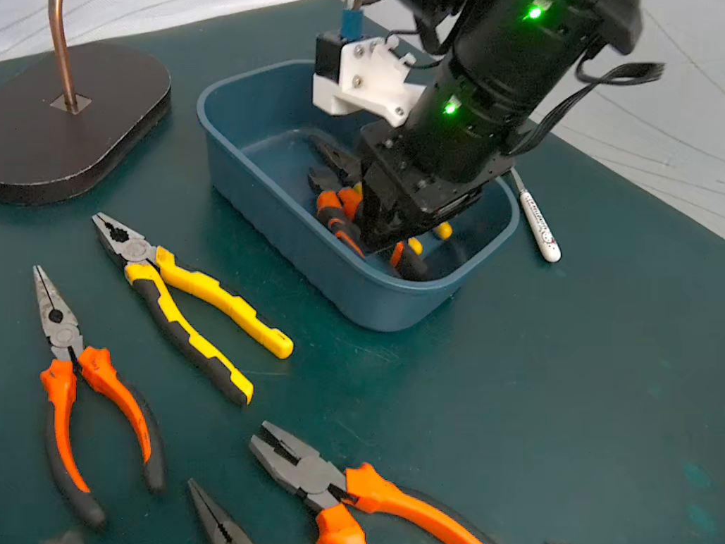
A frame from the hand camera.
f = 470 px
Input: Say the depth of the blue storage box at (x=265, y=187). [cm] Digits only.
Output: 32.2
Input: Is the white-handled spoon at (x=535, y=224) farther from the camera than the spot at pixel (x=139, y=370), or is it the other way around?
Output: white-handled spoon at (x=535, y=224)
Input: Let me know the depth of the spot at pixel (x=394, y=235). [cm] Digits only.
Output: 33.3
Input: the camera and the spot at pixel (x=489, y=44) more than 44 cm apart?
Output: no
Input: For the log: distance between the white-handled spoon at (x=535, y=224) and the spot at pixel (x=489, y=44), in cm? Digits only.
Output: 26.2
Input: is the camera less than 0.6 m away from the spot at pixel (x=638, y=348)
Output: yes
